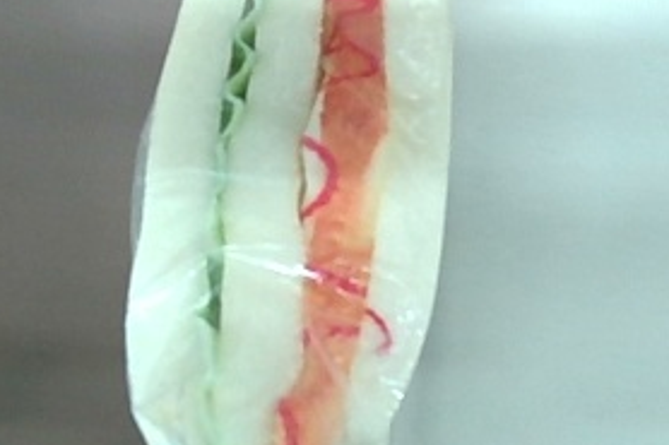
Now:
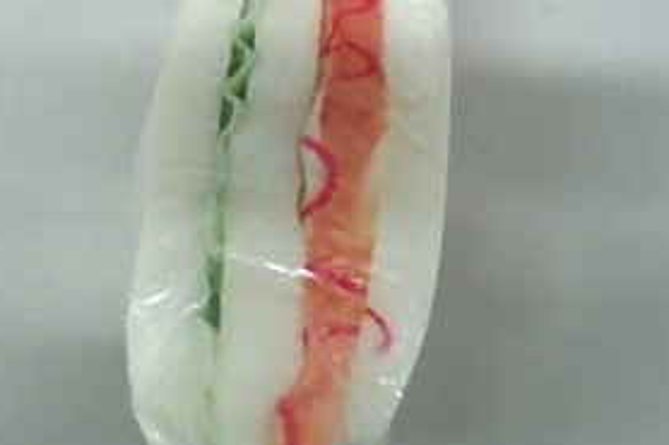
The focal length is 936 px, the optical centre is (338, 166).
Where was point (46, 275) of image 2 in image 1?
[637, 351]
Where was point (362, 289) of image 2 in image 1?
moved
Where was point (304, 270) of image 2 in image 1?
moved
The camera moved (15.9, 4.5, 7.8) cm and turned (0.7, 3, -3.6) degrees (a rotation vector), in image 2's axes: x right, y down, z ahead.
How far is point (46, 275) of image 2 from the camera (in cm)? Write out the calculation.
Match in image 1: (637, 351)
Lens distortion: small
Without the rotation = (637, 351) rotated by (-0.7, -3, 3.6) degrees = (572, 377)
Shift in x = 572 − 46 = 526 px
Pixels from centre = 572 − 338 = 234 px
Depth = (focal length × move right − pixels from centre × move ahead) ÷ shift = (936 × 15.9 − 234 × 7.8) ÷ 526 = (14882.4 − 1825.2) ÷ 526 = 13057.2 ÷ 526 = 24.8 cm
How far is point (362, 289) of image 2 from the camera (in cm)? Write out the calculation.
Match in image 1: it moved, so can't triangulate
Estimated depth ≈ 13.1 cm
